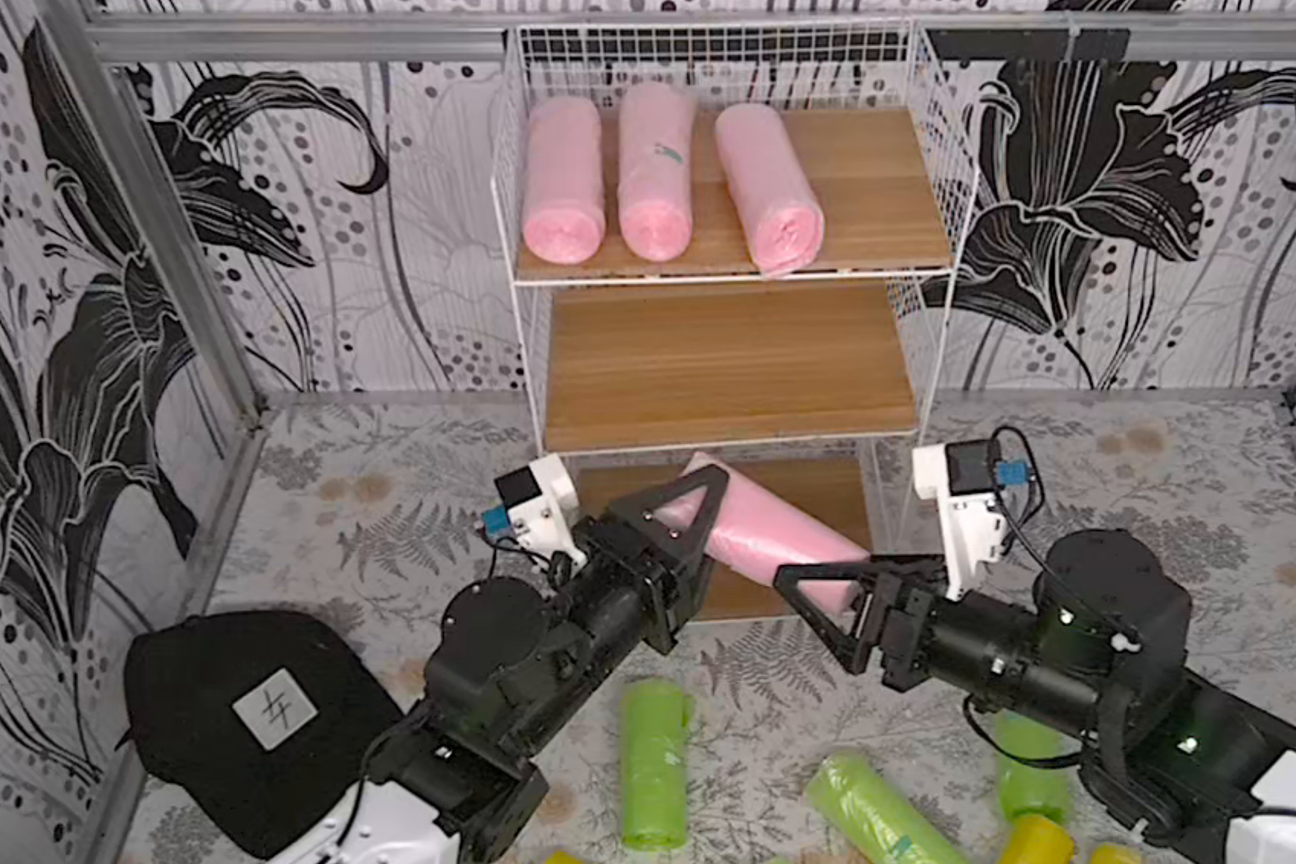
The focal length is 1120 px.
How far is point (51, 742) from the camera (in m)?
0.929
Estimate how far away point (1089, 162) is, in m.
1.066
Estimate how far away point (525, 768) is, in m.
0.613
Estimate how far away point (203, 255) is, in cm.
112.4
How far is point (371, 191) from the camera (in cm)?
107.8
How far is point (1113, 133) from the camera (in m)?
1.042
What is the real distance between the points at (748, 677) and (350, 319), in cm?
58.0
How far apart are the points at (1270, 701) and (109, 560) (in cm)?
105.8
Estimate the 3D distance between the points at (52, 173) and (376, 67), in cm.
27.9
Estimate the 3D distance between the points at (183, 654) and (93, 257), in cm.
35.8
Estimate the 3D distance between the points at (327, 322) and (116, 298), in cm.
21.8
